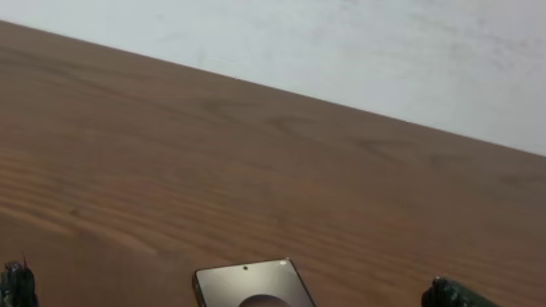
Q: How much distance separates the camera from the white wall at (344,0)?
A: 56.1cm
Q: Which one is less deep in the scene, the surface at (65,141) or the surface at (247,27)?
A: The surface at (65,141)
Q: Measure how far the surface at (498,178) and the white wall at (344,0) are from each other.
A: 30.1cm
Q: How much farther than the surface at (97,254) is the surface at (529,99) from the camera?
A: 34.6cm
Q: please estimate depth for the surface at (498,178)
A: 57.8cm
Q: Depth estimate for the surface at (389,111), please.
A: 64.6cm
Q: At what distance from the camera does the surface at (537,235) appear?
A: 48.9cm
